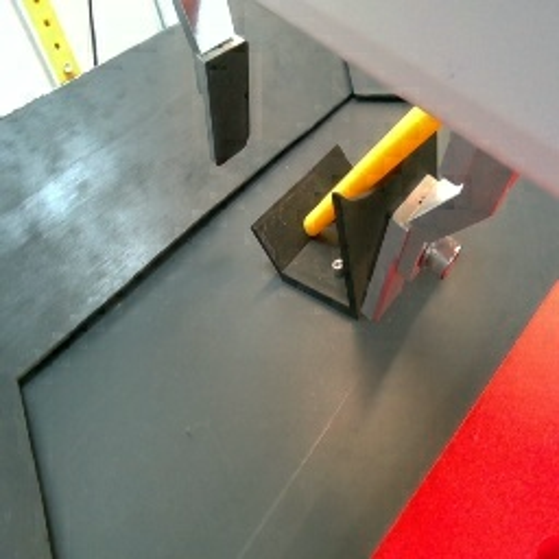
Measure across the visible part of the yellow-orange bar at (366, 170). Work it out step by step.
Actual size ~ 1.7 cm
Edges: (358, 163), (377, 181)
Size in the image = sqrt((377 - 358)**2 + (181 - 163)**2) = 26 px
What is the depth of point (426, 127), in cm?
18.7
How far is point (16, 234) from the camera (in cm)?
34.0
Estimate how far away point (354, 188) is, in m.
0.241
